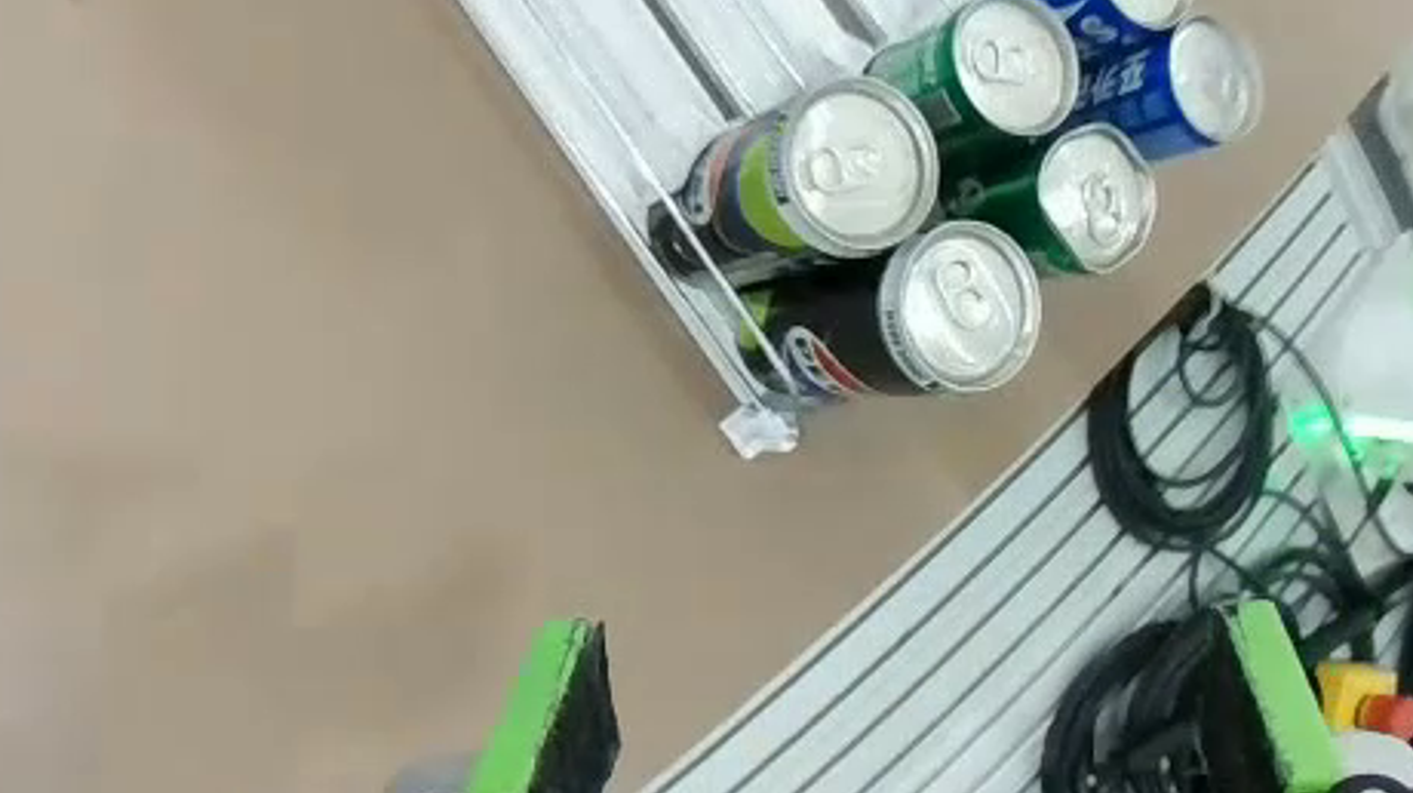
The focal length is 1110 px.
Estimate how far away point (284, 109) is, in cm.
40.9
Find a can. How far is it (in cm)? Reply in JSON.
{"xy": [929, 321], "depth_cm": 33.7}
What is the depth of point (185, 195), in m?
0.39
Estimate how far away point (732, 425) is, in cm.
46.0
